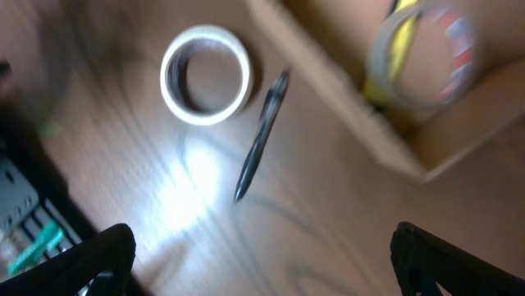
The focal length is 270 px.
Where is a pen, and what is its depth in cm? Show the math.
Pixel: (262, 137)
Endpoints: (234, 202), (285, 69)
Size in the image = sqrt((285 - 234)^2 + (202 - 69)^2) = 142 px
Real size: about 14.8 cm
Distance from the camera = focal length * real size / size in the image = 270 * 14.8 / 142 = 28.1 cm
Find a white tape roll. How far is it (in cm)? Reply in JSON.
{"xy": [205, 74], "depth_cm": 28.2}
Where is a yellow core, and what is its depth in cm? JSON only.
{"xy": [420, 50], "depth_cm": 24.6}
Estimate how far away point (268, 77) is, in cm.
27.2
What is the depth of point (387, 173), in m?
0.261
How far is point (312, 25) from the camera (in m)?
0.260
